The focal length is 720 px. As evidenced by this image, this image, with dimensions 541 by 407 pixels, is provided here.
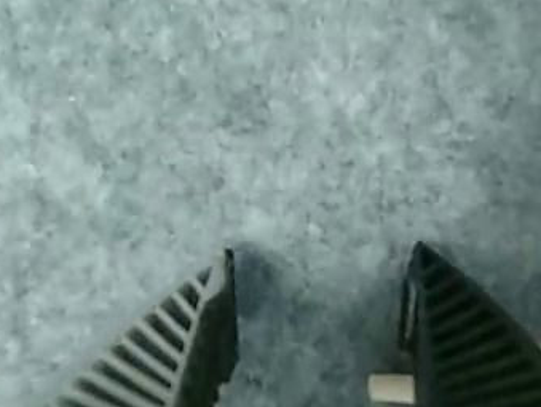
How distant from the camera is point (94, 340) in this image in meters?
0.122

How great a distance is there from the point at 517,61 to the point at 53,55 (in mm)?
74

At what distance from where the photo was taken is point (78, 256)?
12.0cm

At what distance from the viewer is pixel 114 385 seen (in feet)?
0.308

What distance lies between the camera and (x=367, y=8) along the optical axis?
11.3 cm

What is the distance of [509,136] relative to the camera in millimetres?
115

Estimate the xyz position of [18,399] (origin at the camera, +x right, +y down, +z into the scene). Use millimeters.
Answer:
(-42, 33, 124)

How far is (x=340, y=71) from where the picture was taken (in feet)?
0.375

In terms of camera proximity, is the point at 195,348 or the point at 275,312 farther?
the point at 275,312

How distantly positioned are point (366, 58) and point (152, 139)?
3.7 centimetres

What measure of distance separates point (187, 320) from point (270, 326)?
20 millimetres

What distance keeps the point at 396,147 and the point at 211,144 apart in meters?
0.030

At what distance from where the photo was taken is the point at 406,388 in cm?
12.0

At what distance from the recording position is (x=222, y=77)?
115 millimetres

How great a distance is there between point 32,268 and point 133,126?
0.029 m

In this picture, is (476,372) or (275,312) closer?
(476,372)

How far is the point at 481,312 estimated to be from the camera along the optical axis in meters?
0.104

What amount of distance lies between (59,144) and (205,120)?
0.023 m

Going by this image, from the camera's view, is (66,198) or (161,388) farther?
(66,198)

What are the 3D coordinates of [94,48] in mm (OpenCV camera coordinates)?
(-28, -24, 115)

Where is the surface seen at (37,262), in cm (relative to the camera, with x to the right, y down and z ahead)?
(-3.8, 1.0, 12.0)
